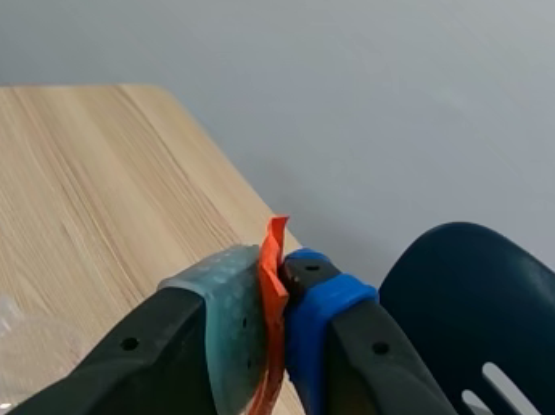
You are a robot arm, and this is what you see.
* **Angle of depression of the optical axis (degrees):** 35
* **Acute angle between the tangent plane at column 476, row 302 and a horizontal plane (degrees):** 73
